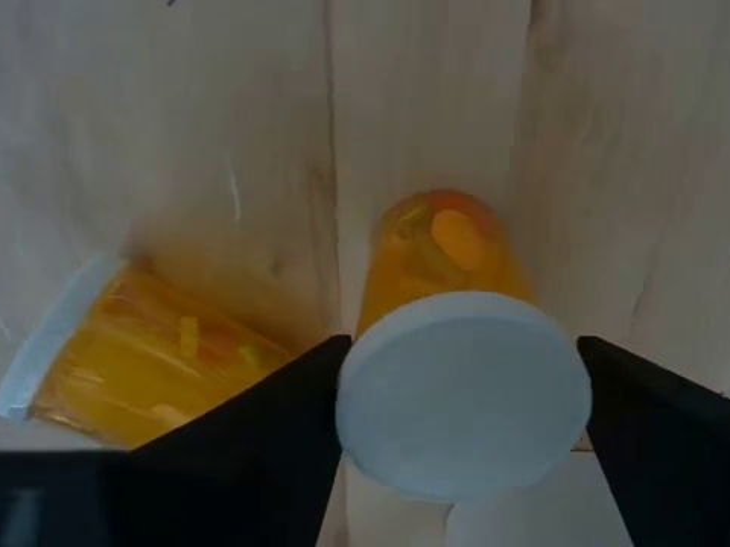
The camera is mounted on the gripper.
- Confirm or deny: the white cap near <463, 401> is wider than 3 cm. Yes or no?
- yes
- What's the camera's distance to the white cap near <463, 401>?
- From the lens, the white cap near <463, 401> is about 8.4 cm away.
